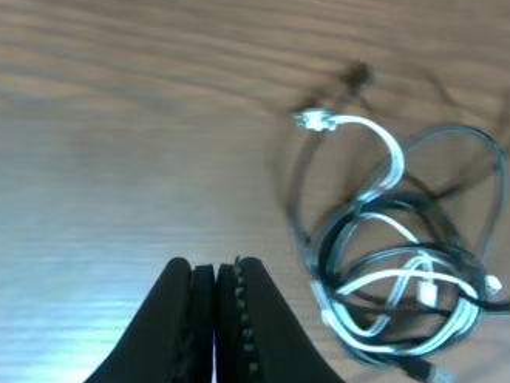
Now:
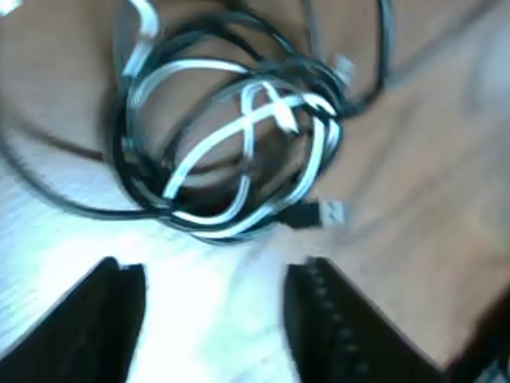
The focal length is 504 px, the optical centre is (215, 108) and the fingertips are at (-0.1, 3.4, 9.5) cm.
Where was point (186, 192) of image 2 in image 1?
[348, 301]
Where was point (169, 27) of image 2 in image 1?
[392, 190]
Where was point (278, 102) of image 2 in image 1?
[431, 274]
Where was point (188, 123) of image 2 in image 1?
[369, 258]
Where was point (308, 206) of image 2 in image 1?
[424, 363]
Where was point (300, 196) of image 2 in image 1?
[419, 354]
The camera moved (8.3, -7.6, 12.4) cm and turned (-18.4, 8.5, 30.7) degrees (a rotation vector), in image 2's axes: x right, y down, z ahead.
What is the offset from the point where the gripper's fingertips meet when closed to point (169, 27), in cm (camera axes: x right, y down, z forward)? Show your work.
In image 1: (392, 190)
Lens distortion: small
Corrected for the turn = (392, 190) rotated by (18.4, -8.5, -30.7) degrees = (292, -47)
Disparity in x = 292 - 169 = 123 px
Pixels from centre = 292 - 215 = 77 px
Depth = (focal length * move right - pixels from centre * move ahead) / disparity = (504 * 8.3 - 77 * 12.4) / 123 = (4183.2 - 954.8) / 123 = 3228.4 / 123 = 26.2 cm
Right of the camera = (x - centre x) * depth / focal length = (169 - 215) * 26.2 / 504 = -2.4 cm
Down from the camera = (y - centre y) * depth / focal length = (27 - 108) * 26.2 / 504 = -4.2 cm
Offset = (right, down, depth) - fingertips = (-2.4, -4.2, 26.2) - (-0.1, 3.4, 9.5) = (-2.3, -7.6, 16.7) cm
Between the fingers? no
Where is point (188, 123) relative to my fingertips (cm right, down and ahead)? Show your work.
In image 1: (369, 258)
Lens distortion: small
Corrected for the turn = (369, 258) rotated by (18.4, -8.5, -30.7) degrees = (301, 22)
Disparity in x = 301 - 188 = 113 px
Pixels from centre = 301 - 215 = 86 px
Depth = (focal length * move right - pixels from centre * move ahead) / disparity = (504 * 8.3 - 86 * 12.4) / 113 = (4183.2 - 1066.4) / 113 = 3116.8 / 113 = 27.6 cm
Right of the camera = (x - centre x) * depth / focal length = (188 - 215) * 27.6 / 504 = -1.5 cm
Down from the camera = (y - centre y) * depth / focal length = (123 - 108) * 27.6 / 504 = 0.8 cm
Offset = (right, down, depth) - fingertips = (-1.5, 0.8, 27.6) - (-0.1, 3.4, 9.5) = (-1.4, -2.6, 18.1) cm
Between the fingers? no
